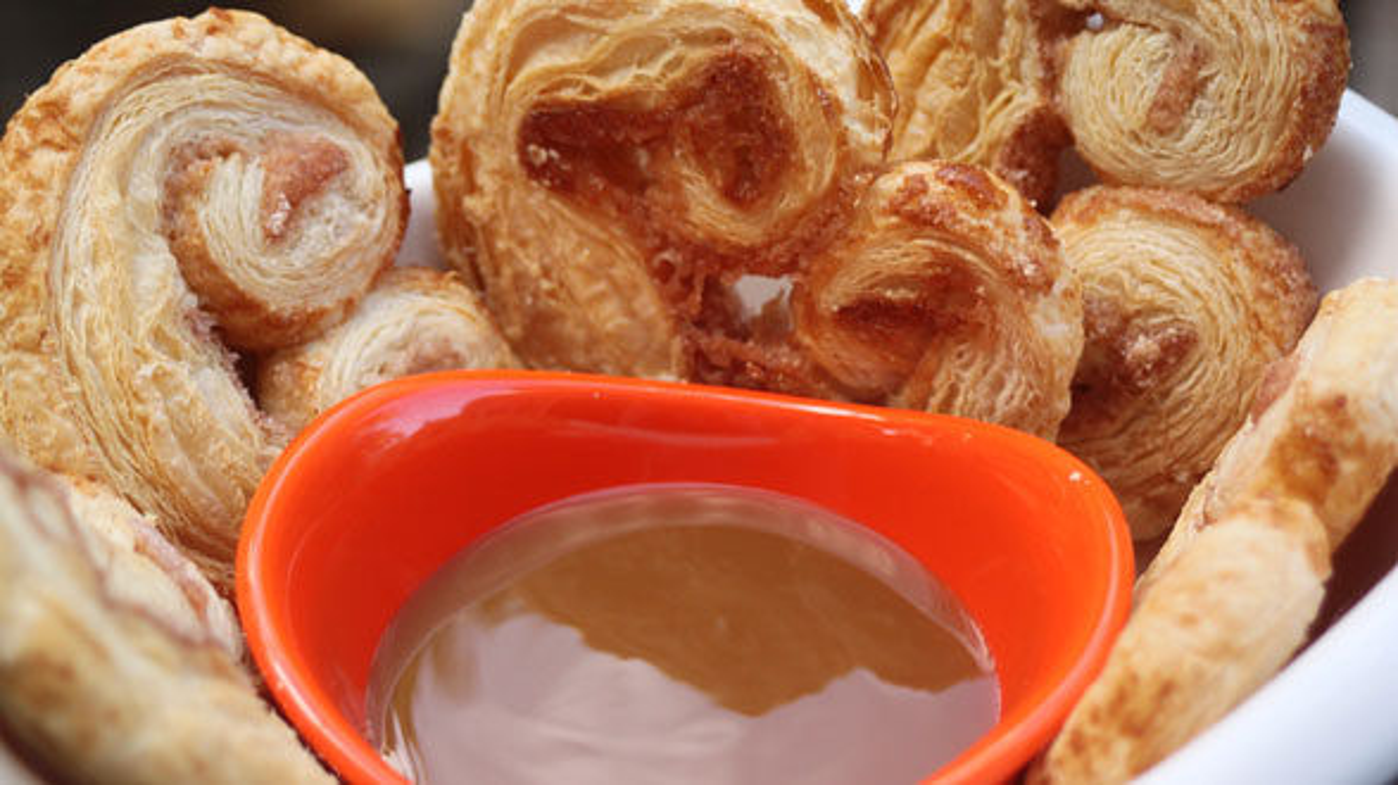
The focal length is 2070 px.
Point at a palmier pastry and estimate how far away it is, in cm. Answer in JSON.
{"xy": [1170, 336], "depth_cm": 21.5}
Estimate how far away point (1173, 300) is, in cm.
21.5
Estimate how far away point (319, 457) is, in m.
0.201
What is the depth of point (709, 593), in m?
0.206
